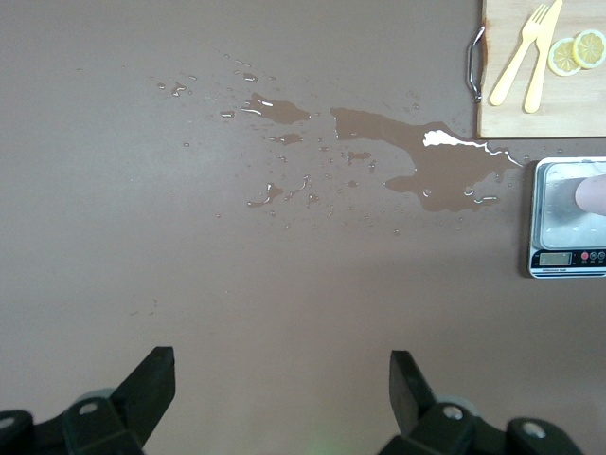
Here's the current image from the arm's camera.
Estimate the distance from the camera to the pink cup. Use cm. 54.9
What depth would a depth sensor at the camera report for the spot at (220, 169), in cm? 61.4
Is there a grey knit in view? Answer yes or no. no
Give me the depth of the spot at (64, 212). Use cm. 62.0
